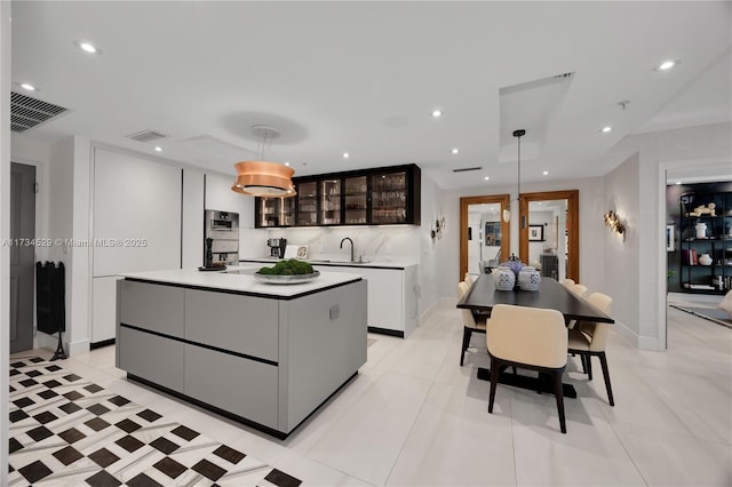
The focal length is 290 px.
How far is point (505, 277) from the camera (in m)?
3.064
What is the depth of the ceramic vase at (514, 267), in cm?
327.0
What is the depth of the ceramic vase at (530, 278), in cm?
300.4
